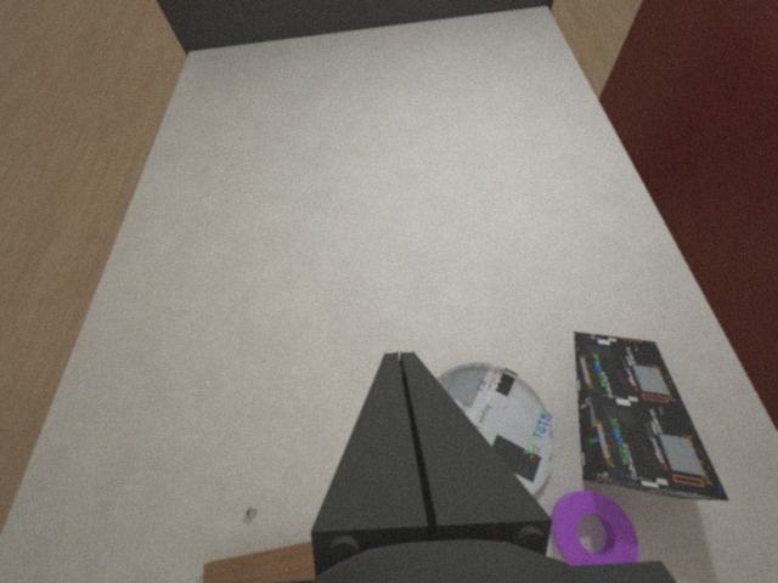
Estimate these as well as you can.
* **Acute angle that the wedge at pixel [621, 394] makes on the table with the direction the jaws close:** 77 degrees
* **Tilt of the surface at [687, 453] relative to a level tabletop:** 21 degrees
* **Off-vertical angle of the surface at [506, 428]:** 90 degrees
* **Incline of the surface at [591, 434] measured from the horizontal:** 90 degrees
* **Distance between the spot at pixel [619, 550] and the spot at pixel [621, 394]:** 137 mm
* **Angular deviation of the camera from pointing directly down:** 29 degrees
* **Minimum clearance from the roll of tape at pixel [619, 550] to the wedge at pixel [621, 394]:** 9 mm
